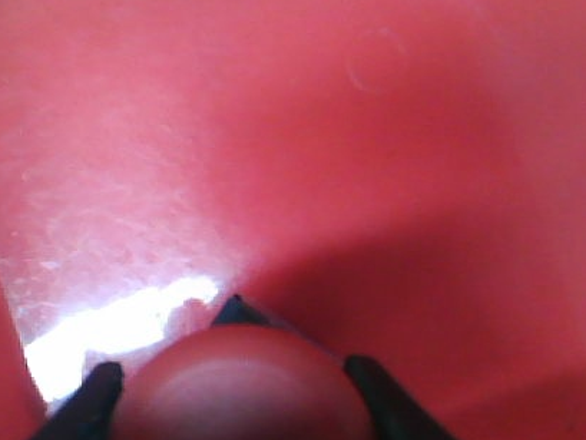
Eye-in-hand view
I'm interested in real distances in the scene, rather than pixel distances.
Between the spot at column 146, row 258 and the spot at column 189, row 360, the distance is 91 mm.
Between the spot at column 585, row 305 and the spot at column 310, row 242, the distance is 71 mm.
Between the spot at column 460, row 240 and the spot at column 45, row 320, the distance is 111 mm.
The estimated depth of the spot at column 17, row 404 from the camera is 176 mm.
